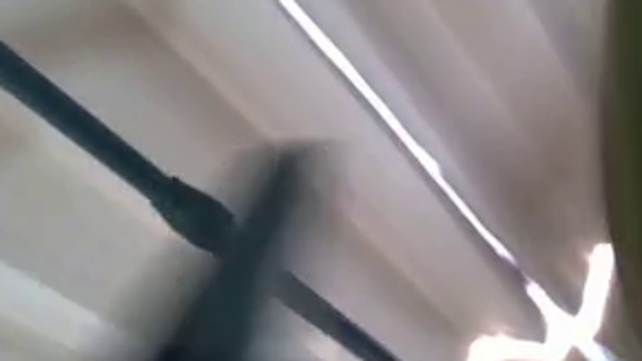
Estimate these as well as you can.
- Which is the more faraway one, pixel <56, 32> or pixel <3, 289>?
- Pixel <3, 289>
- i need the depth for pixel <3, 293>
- 0.724 metres
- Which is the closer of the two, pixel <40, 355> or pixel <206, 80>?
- Pixel <206, 80>
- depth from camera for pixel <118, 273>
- 0.744 metres
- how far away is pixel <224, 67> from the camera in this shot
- 0.650 metres
